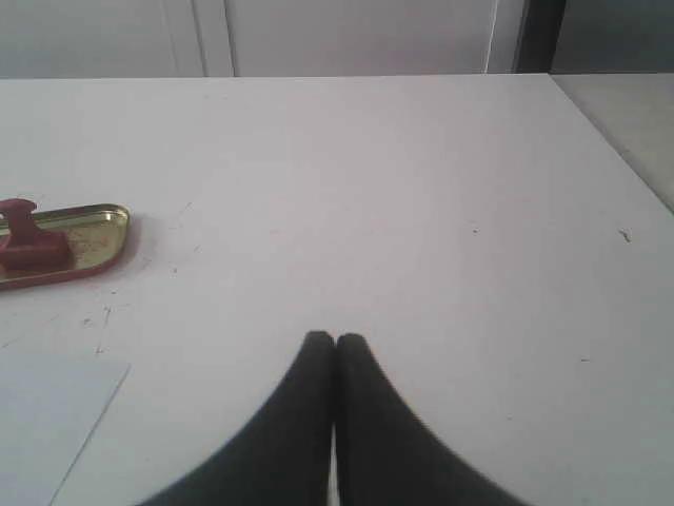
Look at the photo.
I'd like the distance from the camera to the gold lid at [100, 226].
A: 279 mm
B: 425 mm
Answer: B
Estimate the camera's range to the surface at [174, 38].
A: 851 mm
B: 326 mm
C: 527 mm
D: 1374 mm
Answer: A
Camera-wise, the red stamp at [31, 246] or the white paper at [42, 432], which is closer?
A: the white paper
B: the red stamp
Answer: A
Work out which of the surface at [320, 51] and the surface at [235, 271] is closer to the camera.
A: the surface at [235, 271]
B: the surface at [320, 51]
Answer: A
Compute the depth of the surface at [574, 412] in camera coordinates.
A: 148 mm
B: 276 mm
Answer: B
whether the surface at [294, 189] is farther from the viewer than the surface at [492, 384]
A: Yes
B: No
Answer: A
At what distance from the camera does the surface at [498, 166] appear?
A: 485 mm
B: 314 mm
Answer: A
Work out how far the gold lid at [100, 226] is from the red stamp at [31, 246].
A: 30 mm
B: 53 mm
Answer: B
